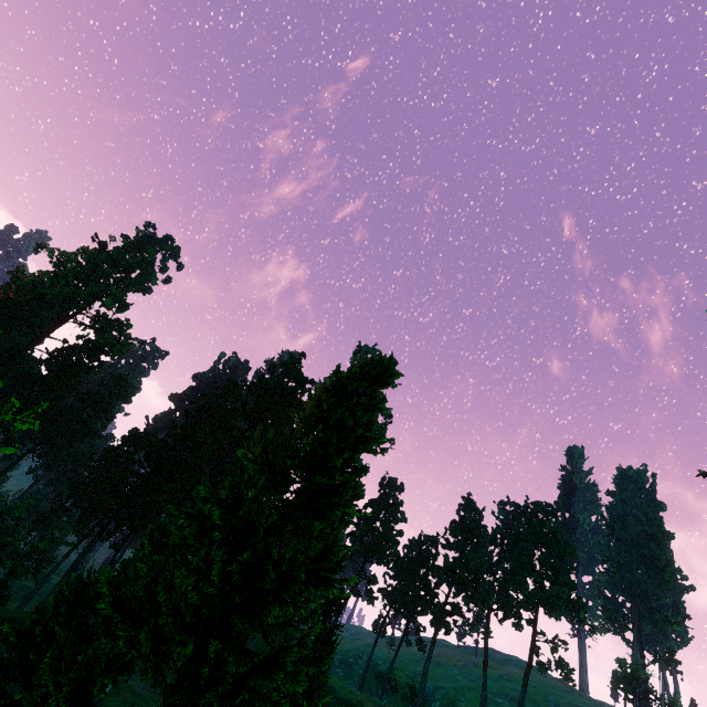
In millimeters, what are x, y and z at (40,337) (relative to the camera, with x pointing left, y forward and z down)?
(48727, 55000, -2492)

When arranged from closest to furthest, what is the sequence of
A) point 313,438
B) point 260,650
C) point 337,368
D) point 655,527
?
point 313,438, point 337,368, point 260,650, point 655,527

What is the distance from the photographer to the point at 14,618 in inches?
963

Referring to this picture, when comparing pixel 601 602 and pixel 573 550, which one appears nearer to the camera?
pixel 573 550

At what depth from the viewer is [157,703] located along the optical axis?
3541cm

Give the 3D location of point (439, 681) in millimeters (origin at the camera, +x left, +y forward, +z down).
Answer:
(-15561, 64250, 59532)

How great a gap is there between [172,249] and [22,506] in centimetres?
4853

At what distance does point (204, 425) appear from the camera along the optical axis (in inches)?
2115

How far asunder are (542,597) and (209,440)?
54893 mm

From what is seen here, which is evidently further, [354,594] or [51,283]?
[354,594]

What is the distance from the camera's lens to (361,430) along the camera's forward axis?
1388cm

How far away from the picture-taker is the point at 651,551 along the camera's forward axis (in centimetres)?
7181

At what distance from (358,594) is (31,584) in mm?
50077

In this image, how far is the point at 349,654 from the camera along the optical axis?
66938mm

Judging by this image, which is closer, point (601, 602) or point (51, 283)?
point (51, 283)

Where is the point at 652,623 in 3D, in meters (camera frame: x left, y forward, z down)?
(-61.50, 72.75, 55.59)

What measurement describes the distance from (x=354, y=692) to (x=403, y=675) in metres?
25.3

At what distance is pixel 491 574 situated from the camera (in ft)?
187

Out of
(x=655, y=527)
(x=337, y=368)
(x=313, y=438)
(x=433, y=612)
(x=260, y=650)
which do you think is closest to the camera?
(x=313, y=438)

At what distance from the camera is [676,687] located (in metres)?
67.7

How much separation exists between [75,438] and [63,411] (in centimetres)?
555

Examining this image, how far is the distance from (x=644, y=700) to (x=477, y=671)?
2716 centimetres

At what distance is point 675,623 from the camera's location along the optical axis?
69.6 m
